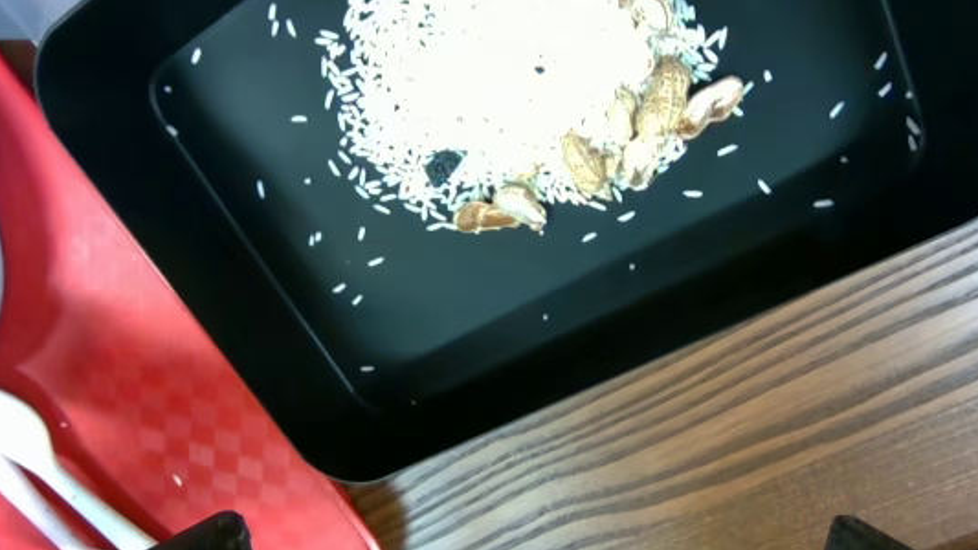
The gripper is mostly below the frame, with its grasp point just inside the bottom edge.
To be level with the white spoon at pixel <10, 433>, the gripper must still advance 16 centimeters.
The fingertips would come level with the black tray at pixel <501, 318> after a forward move of 15 centimeters.
Only counting the approach direction, the red tray at pixel <103, 354> is forward of the fingertip plane by 17 centimeters.
Seen from the wrist camera, the white spoon at pixel <10, 433> is offset from the fingertips by 25 centimeters to the left.
In the photo, the red tray at pixel <103, 354> is found to the left of the gripper.
Relative to my fingers, the black tray at pixel <501, 318> is on my left.
